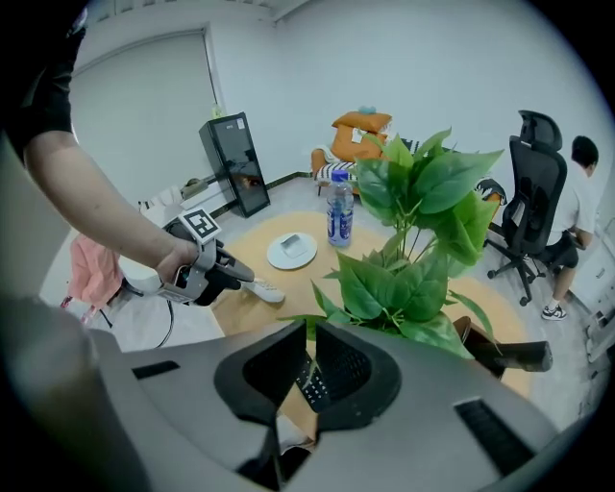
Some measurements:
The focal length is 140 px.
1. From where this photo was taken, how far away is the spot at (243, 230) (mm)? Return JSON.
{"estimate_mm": 1425}
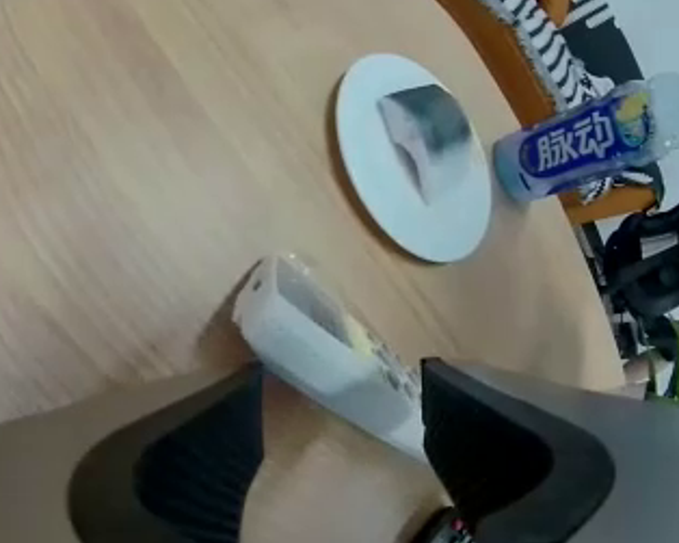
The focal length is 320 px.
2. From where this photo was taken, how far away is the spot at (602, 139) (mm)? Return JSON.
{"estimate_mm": 201}
